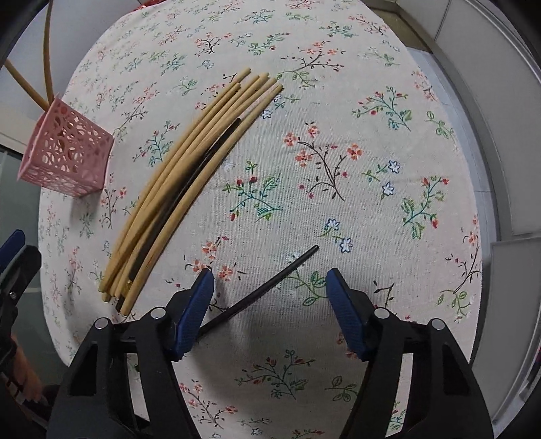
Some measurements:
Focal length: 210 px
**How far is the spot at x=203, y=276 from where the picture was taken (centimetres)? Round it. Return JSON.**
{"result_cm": 11}

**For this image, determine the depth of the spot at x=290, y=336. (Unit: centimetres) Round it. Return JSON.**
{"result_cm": 12}

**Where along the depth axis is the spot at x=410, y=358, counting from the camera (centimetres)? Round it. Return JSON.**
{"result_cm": 10}

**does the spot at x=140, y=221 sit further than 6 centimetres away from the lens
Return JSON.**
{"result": true}

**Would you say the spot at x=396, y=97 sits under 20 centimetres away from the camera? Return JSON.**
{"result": true}

